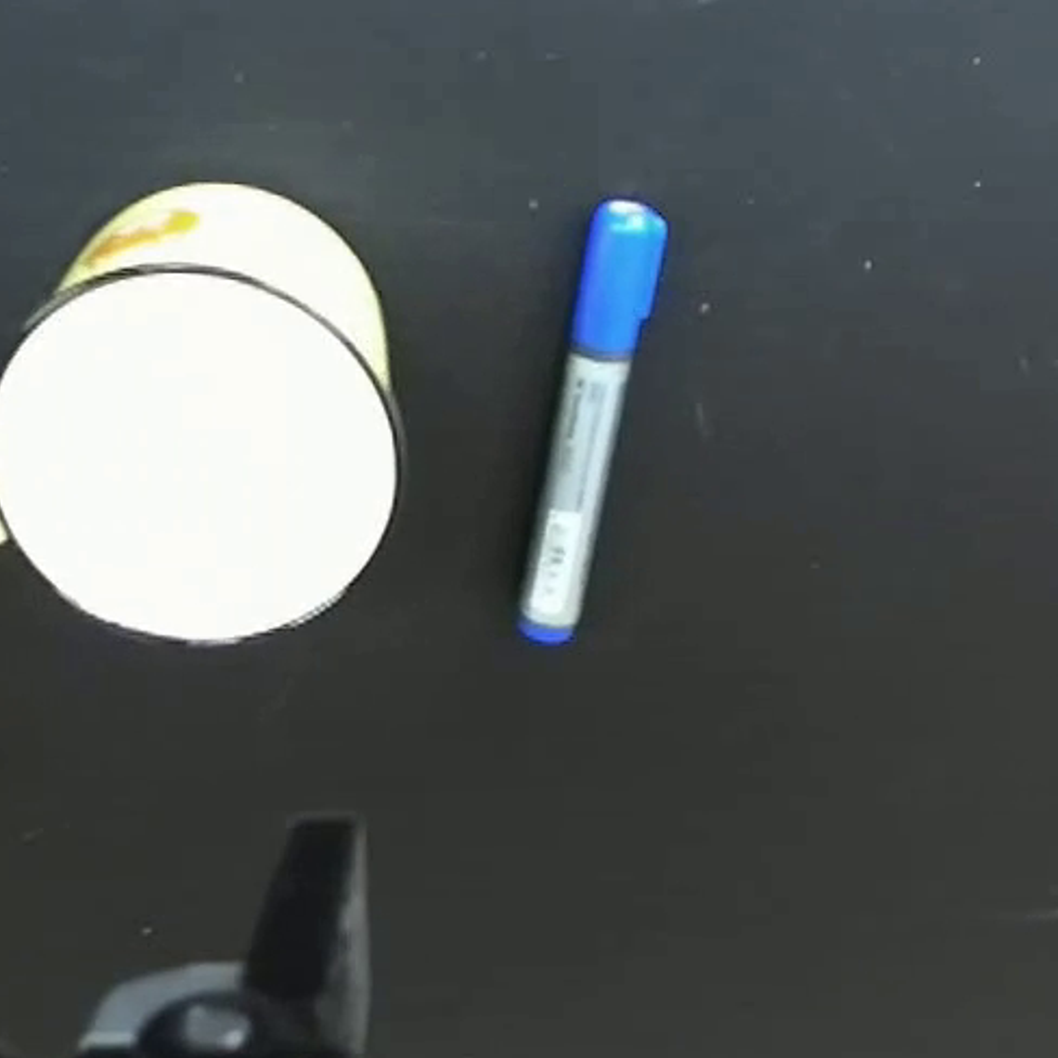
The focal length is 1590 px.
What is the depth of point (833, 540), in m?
0.49
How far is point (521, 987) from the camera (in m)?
0.58
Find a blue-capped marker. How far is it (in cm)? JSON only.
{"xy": [625, 248], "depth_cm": 41.7}
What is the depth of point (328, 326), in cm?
35.5
